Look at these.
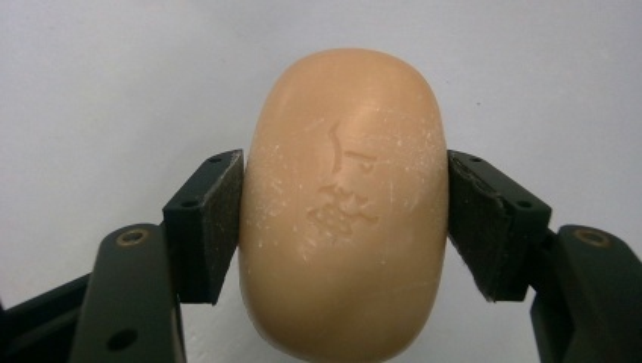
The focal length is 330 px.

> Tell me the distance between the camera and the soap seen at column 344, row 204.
7.9 centimeters
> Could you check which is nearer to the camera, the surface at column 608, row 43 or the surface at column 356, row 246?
the surface at column 356, row 246
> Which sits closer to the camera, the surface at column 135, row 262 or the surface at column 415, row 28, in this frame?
the surface at column 135, row 262
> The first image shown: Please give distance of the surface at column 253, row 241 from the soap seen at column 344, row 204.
2.6 centimeters
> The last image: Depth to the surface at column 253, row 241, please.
8.6 centimeters
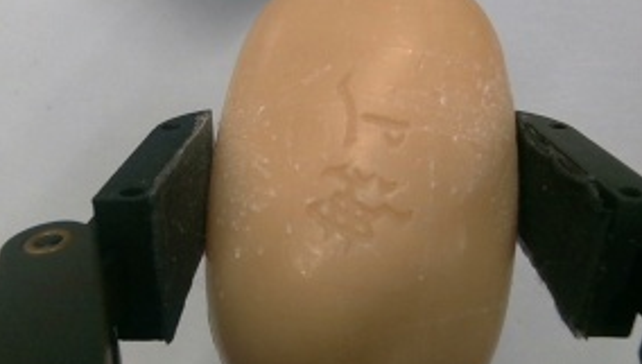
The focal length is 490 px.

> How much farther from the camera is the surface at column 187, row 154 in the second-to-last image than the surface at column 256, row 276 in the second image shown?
8.9 centimeters
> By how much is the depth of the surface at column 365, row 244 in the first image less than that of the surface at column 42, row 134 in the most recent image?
12.2 centimeters
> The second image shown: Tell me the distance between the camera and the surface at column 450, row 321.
8.2 centimeters
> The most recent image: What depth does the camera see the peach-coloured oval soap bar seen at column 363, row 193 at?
8.0 centimeters
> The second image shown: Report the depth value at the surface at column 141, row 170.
8.0 centimeters
